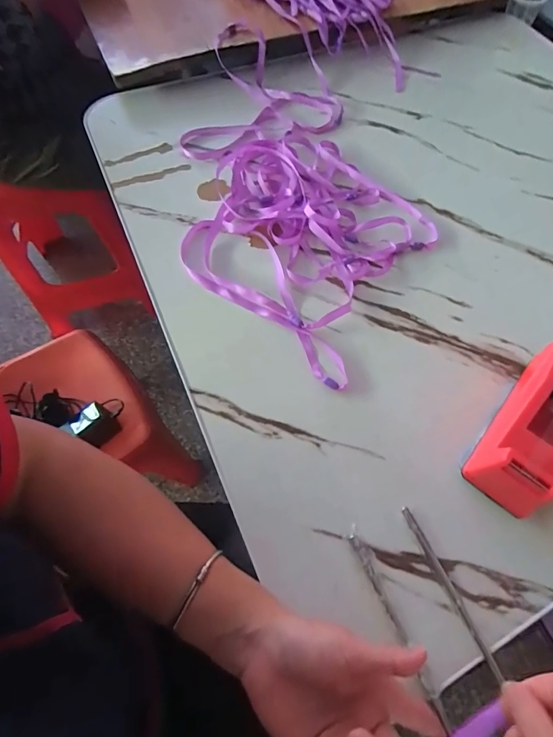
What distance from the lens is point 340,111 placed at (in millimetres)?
568

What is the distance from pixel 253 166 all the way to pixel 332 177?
105 mm

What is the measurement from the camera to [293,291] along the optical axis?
1.434 feet

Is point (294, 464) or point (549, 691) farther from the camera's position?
point (294, 464)

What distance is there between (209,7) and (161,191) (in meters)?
0.499

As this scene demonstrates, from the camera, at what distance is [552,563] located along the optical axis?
0.990 feet

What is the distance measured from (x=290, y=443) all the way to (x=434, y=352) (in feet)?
0.571

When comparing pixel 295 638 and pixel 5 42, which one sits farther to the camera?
pixel 5 42

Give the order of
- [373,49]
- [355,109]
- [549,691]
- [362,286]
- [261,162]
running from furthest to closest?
1. [373,49]
2. [355,109]
3. [261,162]
4. [362,286]
5. [549,691]

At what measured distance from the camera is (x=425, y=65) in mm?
621

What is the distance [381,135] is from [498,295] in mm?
309

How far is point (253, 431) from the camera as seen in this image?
0.373m

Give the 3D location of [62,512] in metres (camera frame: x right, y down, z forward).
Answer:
(-0.135, 0.092, 0.284)

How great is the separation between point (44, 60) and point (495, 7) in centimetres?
79.5

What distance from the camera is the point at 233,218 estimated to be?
18.92 inches

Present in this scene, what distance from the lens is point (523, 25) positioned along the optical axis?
0.614 meters

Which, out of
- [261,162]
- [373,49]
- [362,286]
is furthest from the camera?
[373,49]

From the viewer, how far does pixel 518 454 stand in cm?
27.8

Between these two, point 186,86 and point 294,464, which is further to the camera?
point 186,86

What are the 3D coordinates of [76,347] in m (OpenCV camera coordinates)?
(-0.405, -0.051, 0.887)

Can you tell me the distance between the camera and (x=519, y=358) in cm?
38.2

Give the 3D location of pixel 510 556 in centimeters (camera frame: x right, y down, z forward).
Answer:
(19.4, 15.2, 31.0)

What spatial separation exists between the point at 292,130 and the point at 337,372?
381mm
